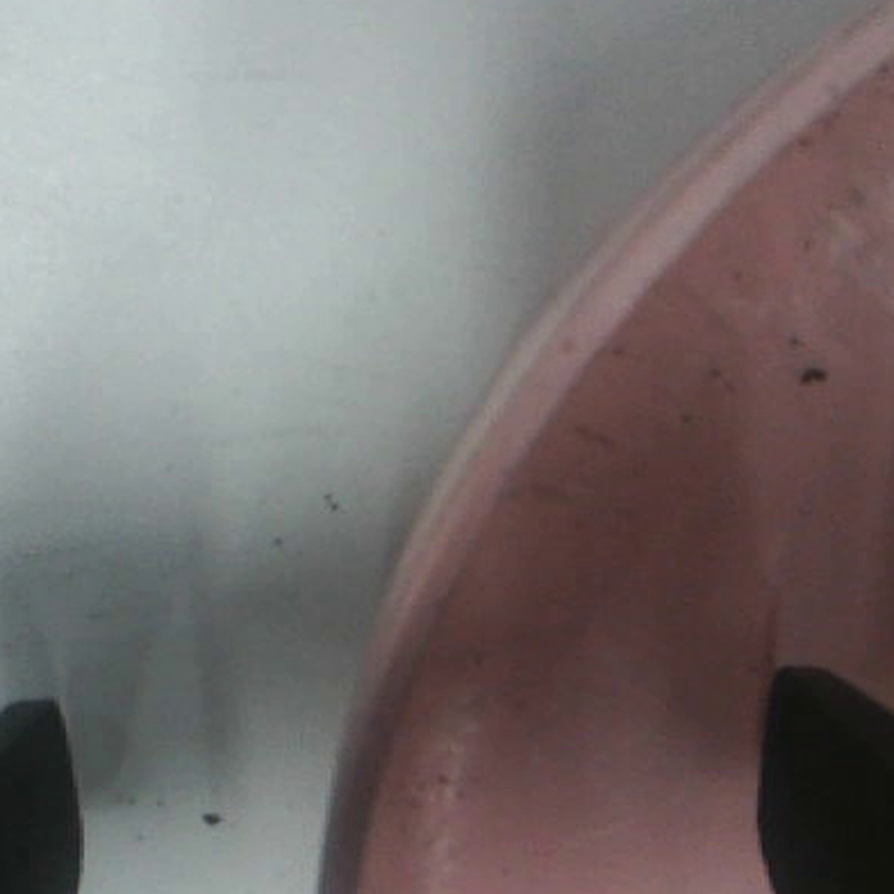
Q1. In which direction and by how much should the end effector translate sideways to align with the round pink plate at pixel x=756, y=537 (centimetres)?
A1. 3.8 centimetres right

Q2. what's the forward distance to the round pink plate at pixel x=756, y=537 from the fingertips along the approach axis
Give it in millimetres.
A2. about 6 millimetres

